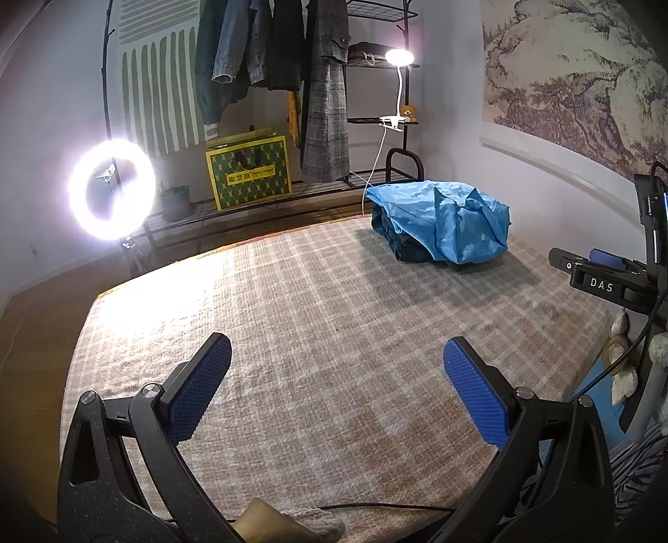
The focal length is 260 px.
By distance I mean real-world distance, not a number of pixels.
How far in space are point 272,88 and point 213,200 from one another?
624 millimetres

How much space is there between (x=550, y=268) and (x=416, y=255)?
0.388 metres

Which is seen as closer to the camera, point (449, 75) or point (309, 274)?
point (309, 274)

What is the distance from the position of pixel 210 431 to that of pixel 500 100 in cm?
151.0

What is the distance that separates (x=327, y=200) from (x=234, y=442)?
4.620 feet

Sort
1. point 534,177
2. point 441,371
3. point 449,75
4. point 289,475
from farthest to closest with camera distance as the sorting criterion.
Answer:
point 449,75 → point 534,177 → point 441,371 → point 289,475

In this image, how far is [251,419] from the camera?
0.262 meters

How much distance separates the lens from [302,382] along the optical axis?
0.308 meters

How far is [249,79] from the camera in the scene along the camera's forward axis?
2.386ft

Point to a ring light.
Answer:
(111, 194)

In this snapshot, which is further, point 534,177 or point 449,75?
point 449,75

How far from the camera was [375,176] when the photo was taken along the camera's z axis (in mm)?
1333

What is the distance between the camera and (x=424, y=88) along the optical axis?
1.333 metres

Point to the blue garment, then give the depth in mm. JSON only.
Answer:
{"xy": [447, 219], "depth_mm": 461}

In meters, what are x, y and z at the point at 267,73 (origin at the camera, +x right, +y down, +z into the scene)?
(-0.224, -0.650, 0.667)

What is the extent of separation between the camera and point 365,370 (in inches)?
12.62

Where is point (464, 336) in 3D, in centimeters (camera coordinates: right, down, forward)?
(20.3, 11.0, 35.1)

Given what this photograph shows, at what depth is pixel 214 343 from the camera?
0.311 feet

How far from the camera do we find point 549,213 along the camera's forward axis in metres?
0.822
